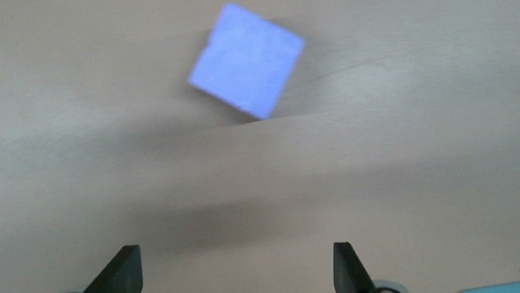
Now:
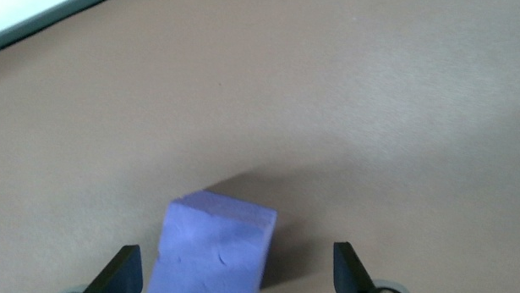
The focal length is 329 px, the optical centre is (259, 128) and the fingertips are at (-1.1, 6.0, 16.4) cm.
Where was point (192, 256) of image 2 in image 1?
[237, 51]
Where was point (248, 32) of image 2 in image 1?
out of view
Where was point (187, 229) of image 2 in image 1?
[237, 28]
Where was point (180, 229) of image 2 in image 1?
[231, 27]
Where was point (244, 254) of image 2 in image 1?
[280, 58]
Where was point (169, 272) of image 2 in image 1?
[214, 61]
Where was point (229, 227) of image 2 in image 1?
[273, 33]
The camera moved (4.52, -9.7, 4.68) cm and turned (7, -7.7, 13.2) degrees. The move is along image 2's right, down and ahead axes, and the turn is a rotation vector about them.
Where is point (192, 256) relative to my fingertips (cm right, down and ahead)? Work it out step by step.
Same point in image 1: (237, 51)
Lens distortion: small
With the camera's turn undone = (237, 51) rotated by (-7, 7.7, -13.2) degrees = (269, 94)
Shift in y = 94 − 256 = -162 px
Pixels from centre = 94 − 128 = -34 px
Depth = (focal length × move down − pixels from centre × move ahead) / shift = (329 × (-9.7) − (-34) × 4.68) / (-162) = (-3191.3 − (-159.12)) / (-162) = -3032.18 / (-162) = 18.7 cm
Right of the camera = (x − centre x) × depth / focal length = (192 − 259) × 18.7 / 329 = -3.8 cm
Down from the camera = (y − centre y) × depth / focal length = (256 − 128) × 18.7 / 329 = 7.3 cm
From the fingertips = (right, down, depth) − fingertips = (-3.8, 7.3, 18.7) − (-1.1, 6.0, 16.4) = (-2.7, 1.3, 2.3) cm
Between the fingers? no
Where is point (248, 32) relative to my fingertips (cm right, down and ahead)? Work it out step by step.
Same point in image 1: out of view, so can't triangulate
Estimated depth ≈ 24.2 cm
Right of the camera = (x − centre x) × depth / focal length = (248 − 259) × 24.2 / 329 = -0.8 cm
Down from the camera = (y − centre y) × depth / focal length = (32 − 128) × 24.2 / 329 = -7.1 cm
From the fingertips = (right, down, depth) − fingertips = (-0.8, -7.1, 24.2) − (-1.1, 6.0, 16.4) = (0.3, -13.1, 7.8) cm
Between the fingers? no
